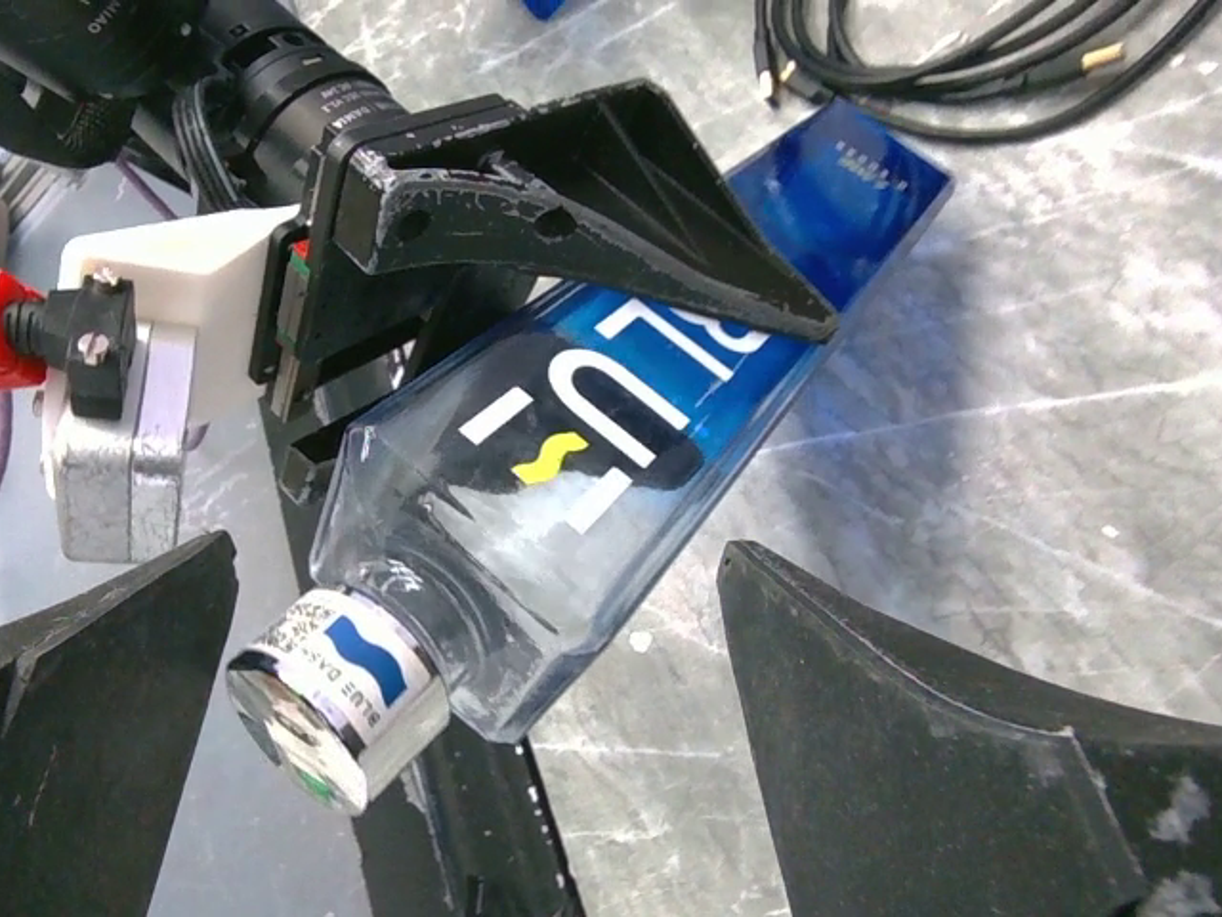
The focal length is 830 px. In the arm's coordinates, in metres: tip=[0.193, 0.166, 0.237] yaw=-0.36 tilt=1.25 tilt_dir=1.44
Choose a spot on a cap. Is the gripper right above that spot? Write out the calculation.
Cap: pixel (338, 698)
Where the gripper would land: (471, 558)
Error right in the picture ≈ -0.008 m
Error up in the picture ≈ -0.024 m
Picture right, in the arm's axes = (cos(yaw), sin(yaw)) = (cos(-0.36), sin(-0.36)) = (0.936, -0.352)
Picture up, in the arm's axes = (-sin(yaw), cos(yaw)) = (0.352, 0.936)
Move = error right × picture right + error up × picture up = -0.008 × (0.936, -0.352) + (-0.024) × (0.352, 0.936) = (-0.016, -0.020) m
New position = tip + move = (0.193, 0.166) + (-0.016, -0.020) = (0.177, 0.146) m
Distance to move = √((-0.016)² + (-0.020)²) = 0.026 m
Lined up (within 0.02 m)? 0.026 ≥ 0.02, so no
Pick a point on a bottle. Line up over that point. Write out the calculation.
Bottle: pixel (537, 472)
Where the gripper would land: (471, 558)
Error right in the picture ≈ 0.010 m
Error up in the picture ≈ 0.017 m
Picture right, in the arm's axes = (cos(yaw), sin(yaw)) = (cos(-0.36), sin(-0.36)) = (0.936, -0.352)
Picture up, in the arm's axes = (-sin(yaw), cos(yaw)) = (0.352, 0.936)
Move = error right × picture right + error up × picture up = 0.010 × (0.936, -0.352) + 0.017 × (0.352, 0.936) = (0.015, 0.012) m
New position = tip + move = (0.193, 0.166) + (0.015, 0.012) = (0.208, 0.178) m
Distance to move = √(0.015² + 0.012²) = 0.019 m
Lined up before moving (within 0.02 m)? 0.019 < 0.02, so yes
